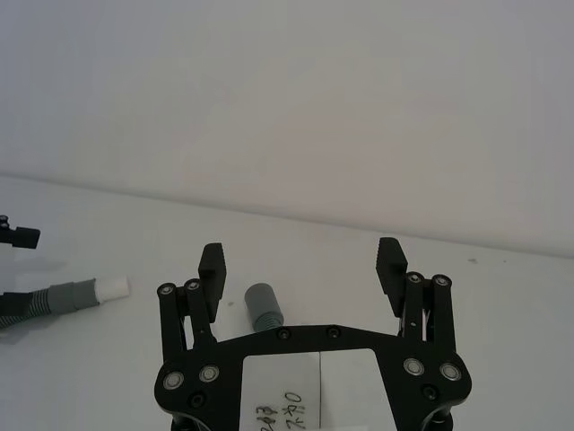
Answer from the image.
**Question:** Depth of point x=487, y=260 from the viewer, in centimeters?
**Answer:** It's about 40.8cm away.

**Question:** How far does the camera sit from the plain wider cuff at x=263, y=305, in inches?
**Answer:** Looks like 11.1in.

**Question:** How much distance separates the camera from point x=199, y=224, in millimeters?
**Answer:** The depth is 443mm.

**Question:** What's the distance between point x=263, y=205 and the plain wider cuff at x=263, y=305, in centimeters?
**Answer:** 20.5cm

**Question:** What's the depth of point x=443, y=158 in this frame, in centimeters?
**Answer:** Its depth is about 38.6cm.

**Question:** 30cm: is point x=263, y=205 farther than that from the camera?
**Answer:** Yes.

